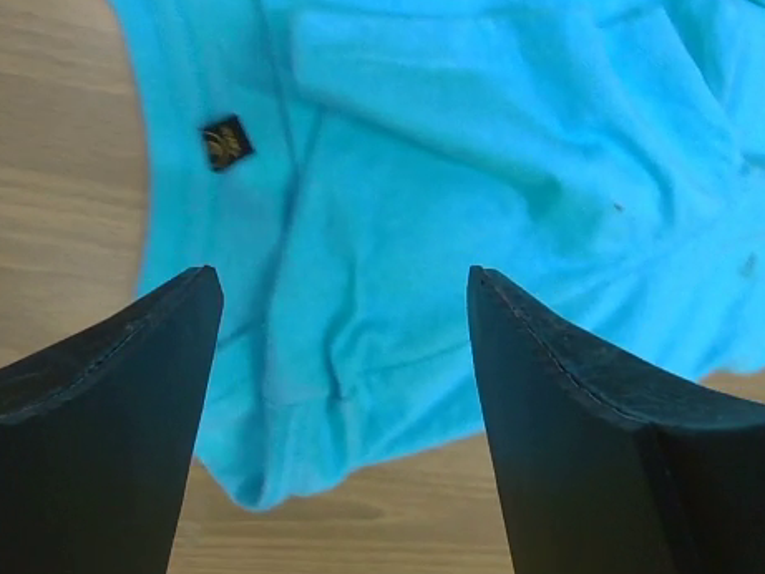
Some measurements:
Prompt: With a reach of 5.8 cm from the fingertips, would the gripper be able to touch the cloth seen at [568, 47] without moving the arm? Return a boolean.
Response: False

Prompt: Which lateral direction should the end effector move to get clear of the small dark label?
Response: Right

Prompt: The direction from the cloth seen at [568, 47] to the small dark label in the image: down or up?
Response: Down

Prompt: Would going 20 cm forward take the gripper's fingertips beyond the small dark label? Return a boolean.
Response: True

